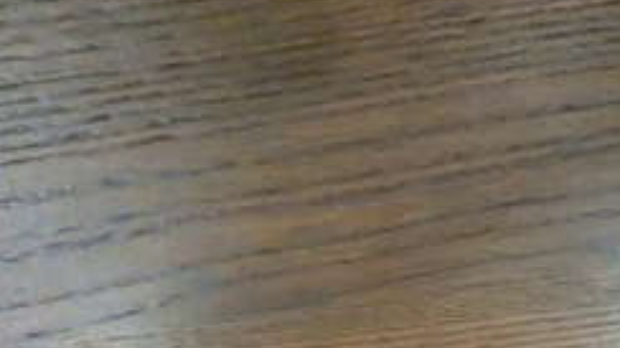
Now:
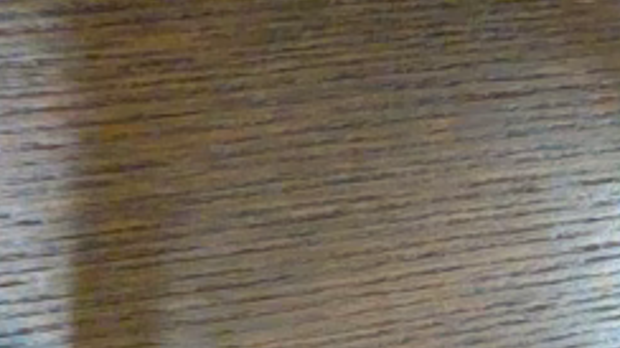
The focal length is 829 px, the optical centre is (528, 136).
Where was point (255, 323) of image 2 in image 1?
[195, 28]
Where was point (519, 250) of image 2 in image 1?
out of view
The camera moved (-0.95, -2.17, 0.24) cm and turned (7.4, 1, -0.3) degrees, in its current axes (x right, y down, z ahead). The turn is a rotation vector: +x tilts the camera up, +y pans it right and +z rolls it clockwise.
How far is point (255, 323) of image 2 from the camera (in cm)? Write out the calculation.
In image 1: (195, 28)
Lens distortion: small
Without the rotation = (195, 28) rotated by (-7.4, -1, 0.3) degrees = (181, 134)
Parallax in y = 134 − 323 = -189 px
Pixels from centre = 134 − 136 = -2 px
Depth = (focal length × move down − pixels from centre × move ahead) / parallax = (829 × (-2.17) − (-2) × 0.24) / (-189) = (-1798.93 − (-0.48)) / (-189) = -1798.45 / (-189) = 9.5 cm
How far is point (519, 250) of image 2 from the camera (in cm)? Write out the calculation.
In image 1: out of view, so can't triangulate
Estimated depth ≈ 9.5 cm
